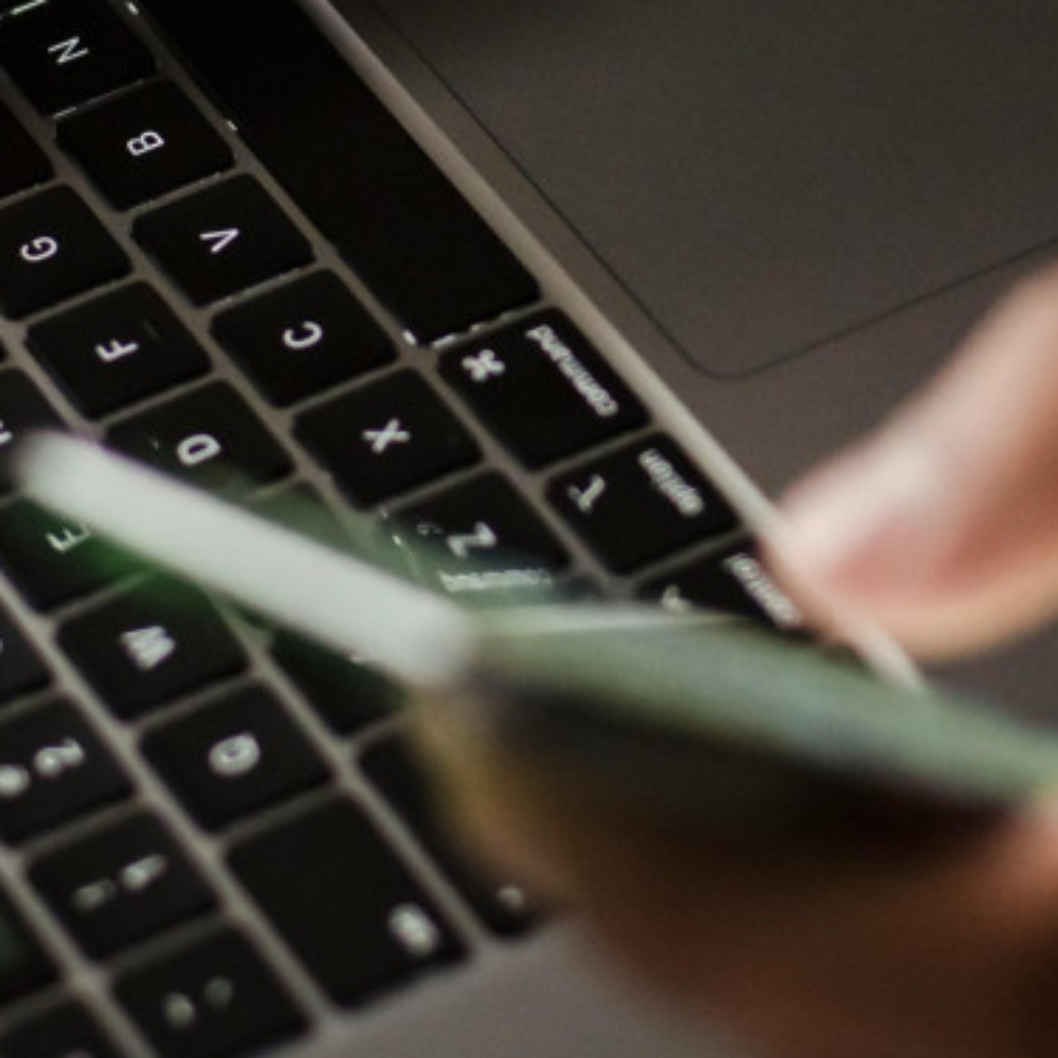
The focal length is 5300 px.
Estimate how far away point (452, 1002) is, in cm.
63.6
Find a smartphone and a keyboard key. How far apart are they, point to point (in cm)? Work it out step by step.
Smartphone: at (579, 667), depth ≈ 51.4 cm
Keyboard key: at (292, 100), depth ≈ 73.5 cm
Difference in the image plane ≈ 6.9 cm
Depth difference = 73.5 - 51.4 = 22.1 cm
Distance = √(difference in the image plane² + depth difference²) = √(6.9² + 22.1²) = 23.2 cm
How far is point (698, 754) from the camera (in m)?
0.510
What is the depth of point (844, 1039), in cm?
54.4
